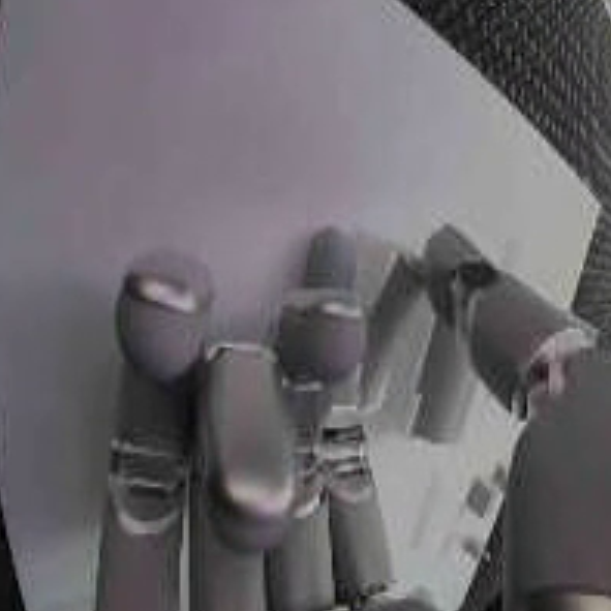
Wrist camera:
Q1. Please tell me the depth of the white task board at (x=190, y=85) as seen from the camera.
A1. About 10.0 centimeters.

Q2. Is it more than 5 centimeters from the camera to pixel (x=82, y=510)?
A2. Yes.

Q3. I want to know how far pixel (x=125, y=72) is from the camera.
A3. About 9.1 centimeters.

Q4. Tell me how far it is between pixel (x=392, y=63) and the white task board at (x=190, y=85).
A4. About 6.9 centimeters.

